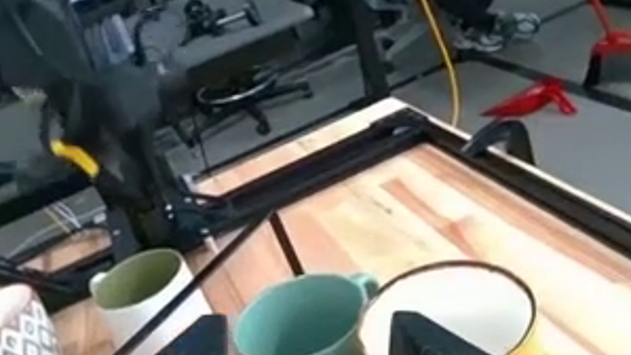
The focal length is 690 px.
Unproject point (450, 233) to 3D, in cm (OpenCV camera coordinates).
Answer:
(13.8, 5.9, 71.8)

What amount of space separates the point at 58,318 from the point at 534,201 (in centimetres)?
55.2

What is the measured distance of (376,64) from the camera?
2919 millimetres

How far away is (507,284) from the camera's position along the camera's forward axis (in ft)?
1.237

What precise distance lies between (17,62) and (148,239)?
36.6cm

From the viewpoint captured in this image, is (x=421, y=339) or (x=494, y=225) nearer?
(x=421, y=339)

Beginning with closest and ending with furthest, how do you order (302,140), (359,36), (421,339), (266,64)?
(421,339) → (302,140) → (266,64) → (359,36)

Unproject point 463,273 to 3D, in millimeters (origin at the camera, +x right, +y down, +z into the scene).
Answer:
(83, 55, 395)

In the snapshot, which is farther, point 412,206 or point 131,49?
point 412,206

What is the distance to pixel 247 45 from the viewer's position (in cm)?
108.1

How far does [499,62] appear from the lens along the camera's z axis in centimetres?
324.3

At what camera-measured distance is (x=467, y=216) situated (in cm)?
73.7

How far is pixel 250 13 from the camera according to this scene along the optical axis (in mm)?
1155

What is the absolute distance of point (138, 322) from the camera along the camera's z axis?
1.972 ft

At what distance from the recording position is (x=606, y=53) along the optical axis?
9.114 feet

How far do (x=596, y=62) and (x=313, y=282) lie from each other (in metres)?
2.627

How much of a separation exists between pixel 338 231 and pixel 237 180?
0.712ft

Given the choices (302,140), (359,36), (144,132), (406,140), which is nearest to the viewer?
(144,132)

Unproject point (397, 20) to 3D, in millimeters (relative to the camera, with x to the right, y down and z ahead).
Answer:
(398, -773, 3477)

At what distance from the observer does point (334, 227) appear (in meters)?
0.796

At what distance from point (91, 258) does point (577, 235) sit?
0.557 meters

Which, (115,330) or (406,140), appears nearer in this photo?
(115,330)

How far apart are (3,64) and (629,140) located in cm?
231.4
